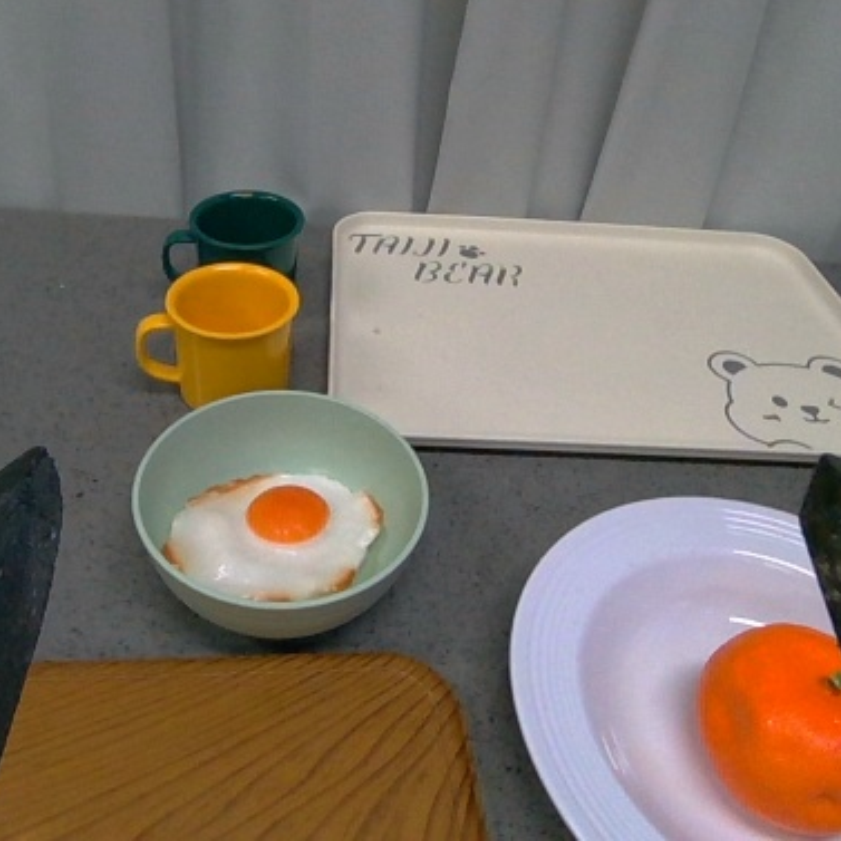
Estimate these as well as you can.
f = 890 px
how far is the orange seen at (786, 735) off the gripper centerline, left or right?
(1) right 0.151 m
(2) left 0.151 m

(1) right 0.151 m

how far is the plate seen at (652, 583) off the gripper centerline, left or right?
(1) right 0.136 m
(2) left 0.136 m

(1) right 0.136 m

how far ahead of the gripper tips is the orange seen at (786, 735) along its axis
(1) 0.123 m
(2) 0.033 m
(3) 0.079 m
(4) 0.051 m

(1) 0.123 m

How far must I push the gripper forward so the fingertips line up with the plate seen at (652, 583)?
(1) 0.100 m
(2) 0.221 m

(2) 0.221 m

